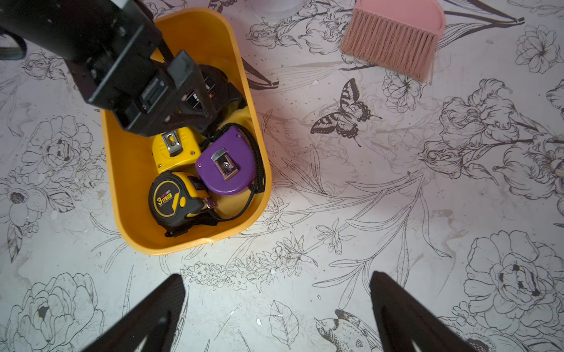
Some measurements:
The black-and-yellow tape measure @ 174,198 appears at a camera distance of 22 cm.
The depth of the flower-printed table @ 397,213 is 24 cm.
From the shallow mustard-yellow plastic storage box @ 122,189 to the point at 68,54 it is 13 cm.
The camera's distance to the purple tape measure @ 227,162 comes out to 23 cm.
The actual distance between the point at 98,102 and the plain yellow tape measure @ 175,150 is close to 12 cm.
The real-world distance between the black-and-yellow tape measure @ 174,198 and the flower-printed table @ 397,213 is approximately 26 cm.
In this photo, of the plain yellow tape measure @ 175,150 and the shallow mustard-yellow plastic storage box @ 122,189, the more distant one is the plain yellow tape measure.
